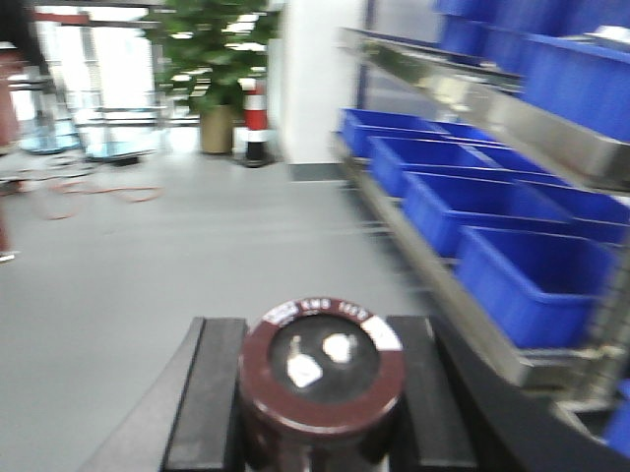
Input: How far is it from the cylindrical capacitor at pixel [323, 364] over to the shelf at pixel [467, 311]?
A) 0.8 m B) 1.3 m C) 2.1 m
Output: B
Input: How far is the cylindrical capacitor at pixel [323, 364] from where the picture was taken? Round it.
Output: 0.1 m.
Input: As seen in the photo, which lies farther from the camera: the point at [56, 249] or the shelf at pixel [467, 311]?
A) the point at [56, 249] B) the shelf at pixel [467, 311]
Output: A
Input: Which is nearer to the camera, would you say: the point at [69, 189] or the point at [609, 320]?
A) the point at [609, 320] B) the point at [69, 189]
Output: A
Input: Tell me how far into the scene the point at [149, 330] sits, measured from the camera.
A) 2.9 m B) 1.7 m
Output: B
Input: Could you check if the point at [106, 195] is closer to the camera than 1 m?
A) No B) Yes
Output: A
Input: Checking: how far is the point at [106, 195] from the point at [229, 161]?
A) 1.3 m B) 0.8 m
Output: B
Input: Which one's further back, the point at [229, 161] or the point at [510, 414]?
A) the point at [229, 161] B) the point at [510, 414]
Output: A
